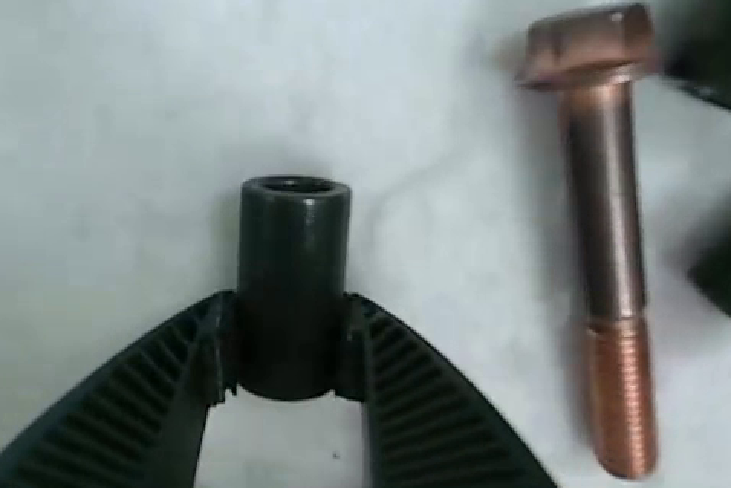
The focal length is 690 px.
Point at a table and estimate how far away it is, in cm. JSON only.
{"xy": [5, 80], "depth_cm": 13.3}
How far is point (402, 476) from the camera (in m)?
0.088
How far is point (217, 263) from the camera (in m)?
0.137
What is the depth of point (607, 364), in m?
0.122
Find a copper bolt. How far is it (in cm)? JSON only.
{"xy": [607, 234], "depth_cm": 11.6}
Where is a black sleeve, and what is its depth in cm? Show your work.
Pixel: (294, 251)
Edge pixels: (282, 399), (296, 176)
Size in pixels = √((296 - 282)² + (399 - 176)²) = 223 px
Actual size ≈ 4.1 cm
Depth = focal length × actual size / size in pixels = 690 × 4.1 / 223 = 12.7 cm
